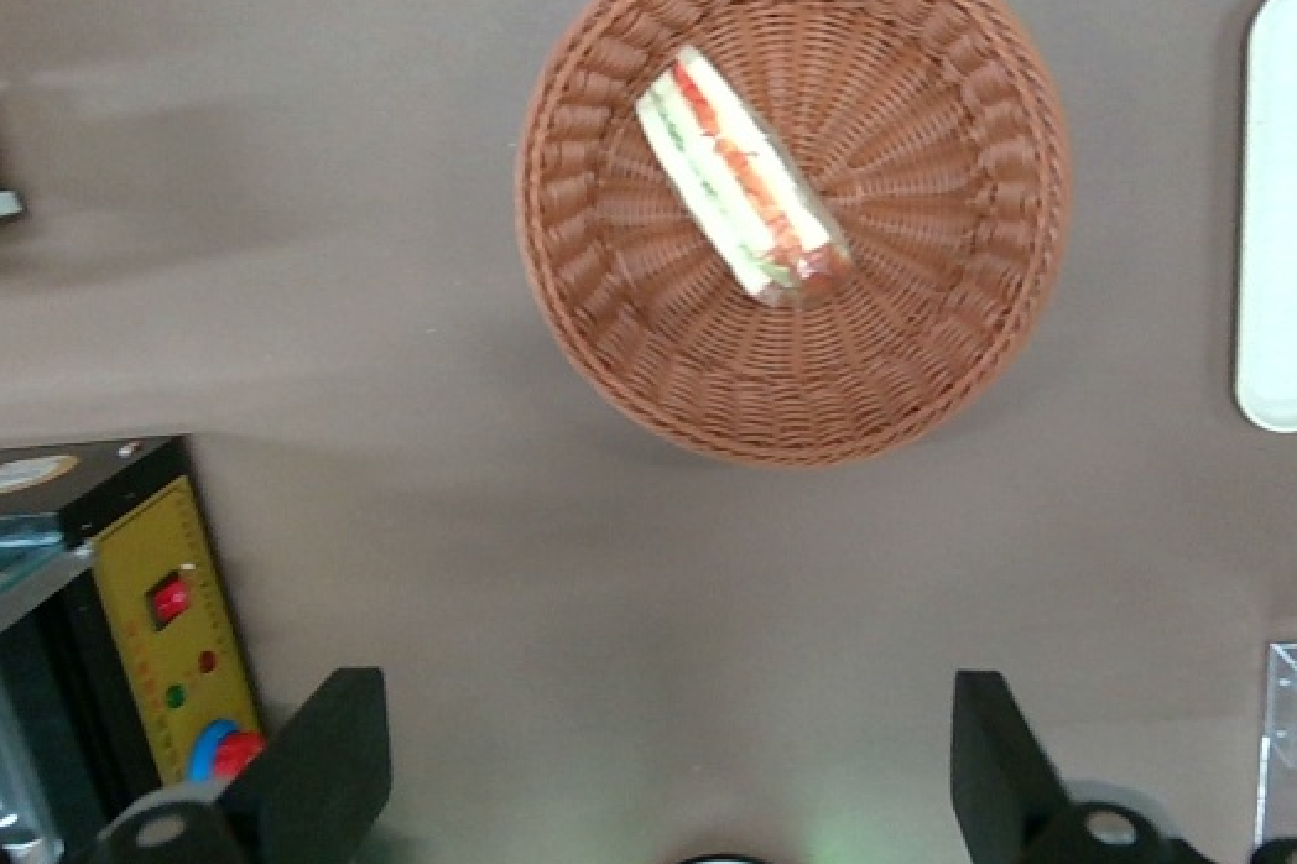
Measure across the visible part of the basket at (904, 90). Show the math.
True size: about 28.7 cm
Edges: (521, 188), (1068, 188)
Apparent size = 1068 - 521 = 547 px
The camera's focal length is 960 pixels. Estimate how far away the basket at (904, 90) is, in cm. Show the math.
Depth = focal length * true size / apparent size = 960 * 28.7 / 547 = 50.4 cm
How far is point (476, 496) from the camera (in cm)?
61.7
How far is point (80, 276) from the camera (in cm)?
57.5
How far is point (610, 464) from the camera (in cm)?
61.0
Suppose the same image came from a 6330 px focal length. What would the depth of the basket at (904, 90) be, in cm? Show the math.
Depth = focal length * true size / apparent size = 6330 * 28.7 / 547 = 332.1 cm
